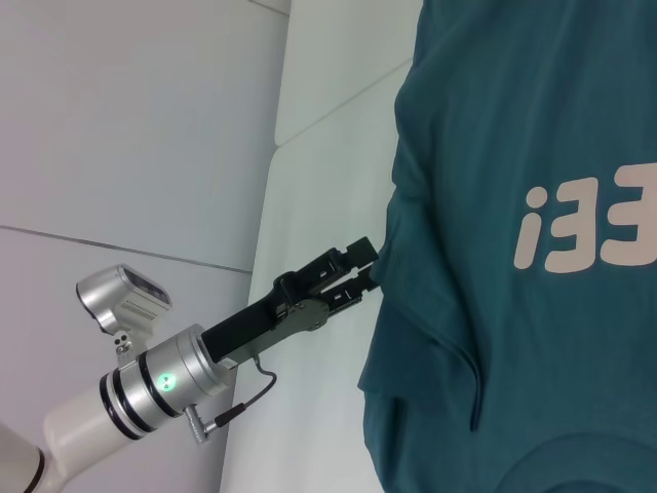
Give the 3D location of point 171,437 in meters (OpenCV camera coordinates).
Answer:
(-0.215, 0.249, 0.831)

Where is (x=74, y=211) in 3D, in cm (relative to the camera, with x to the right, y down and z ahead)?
(-32.7, -4.8, 78.8)

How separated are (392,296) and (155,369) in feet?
0.619

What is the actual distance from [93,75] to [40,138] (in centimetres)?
10.7

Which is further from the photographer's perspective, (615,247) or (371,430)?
(371,430)

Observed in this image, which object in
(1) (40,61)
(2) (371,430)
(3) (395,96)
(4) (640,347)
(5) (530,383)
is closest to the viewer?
(4) (640,347)

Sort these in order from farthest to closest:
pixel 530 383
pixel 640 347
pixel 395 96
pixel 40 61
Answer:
pixel 40 61 → pixel 395 96 → pixel 530 383 → pixel 640 347

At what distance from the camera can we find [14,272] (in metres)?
0.752

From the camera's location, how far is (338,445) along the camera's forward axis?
1.819 ft

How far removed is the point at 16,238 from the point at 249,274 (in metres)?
0.296

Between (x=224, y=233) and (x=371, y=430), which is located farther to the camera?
(x=224, y=233)

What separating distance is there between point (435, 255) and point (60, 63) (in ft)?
1.922

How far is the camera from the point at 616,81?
0.348 meters

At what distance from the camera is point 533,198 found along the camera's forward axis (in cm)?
38.8

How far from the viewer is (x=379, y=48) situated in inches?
24.83

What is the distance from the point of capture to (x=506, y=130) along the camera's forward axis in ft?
1.384

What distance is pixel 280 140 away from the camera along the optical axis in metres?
0.850

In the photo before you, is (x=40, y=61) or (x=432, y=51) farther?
(x=40, y=61)

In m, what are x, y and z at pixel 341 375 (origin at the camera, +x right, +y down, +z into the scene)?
(0.006, 0.116, 0.575)

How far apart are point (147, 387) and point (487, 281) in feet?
0.851

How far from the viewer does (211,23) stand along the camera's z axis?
882 mm

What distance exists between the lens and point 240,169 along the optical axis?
889mm

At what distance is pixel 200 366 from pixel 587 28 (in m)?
0.346
